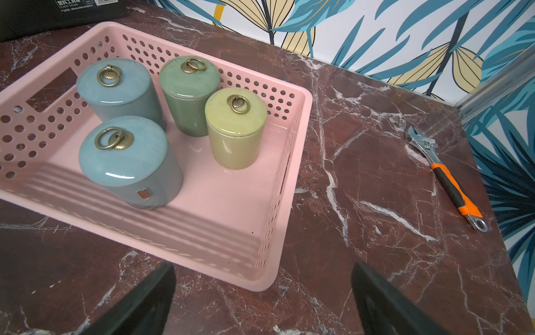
Operator: Sideways move to line up with the pink basket seen at <289, 174>, please. In cm, please. Number only. Count right as positive.
Robot: 2.9
Operator: left/right distance from the fingertips to the orange-handled wrench seen at <446, 174>
In cm, please. Number only. Count right as positive.
Robot: 33.7
Operator: What's the forward offset of the orange-handled wrench seen at <446, 174> from the fingertips along the tool axis in cm? Number only.
Robot: 24.4
